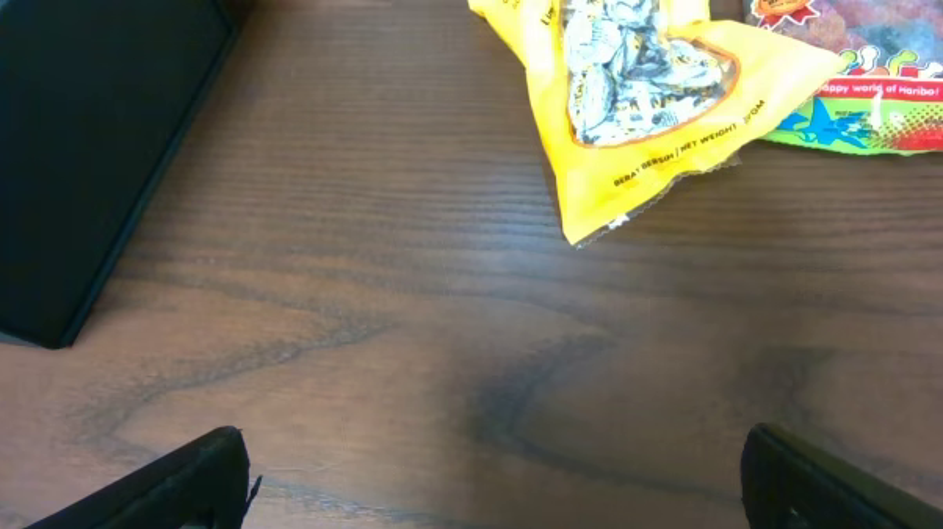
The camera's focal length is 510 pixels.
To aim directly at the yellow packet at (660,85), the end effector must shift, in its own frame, up.
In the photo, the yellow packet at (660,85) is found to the right of the gripper.
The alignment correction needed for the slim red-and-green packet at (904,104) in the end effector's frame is 16 cm to the right and 5 cm up.
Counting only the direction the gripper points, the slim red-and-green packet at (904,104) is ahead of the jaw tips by 14 cm.
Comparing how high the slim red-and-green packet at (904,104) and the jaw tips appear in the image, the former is higher.
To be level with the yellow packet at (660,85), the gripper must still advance 13 cm.
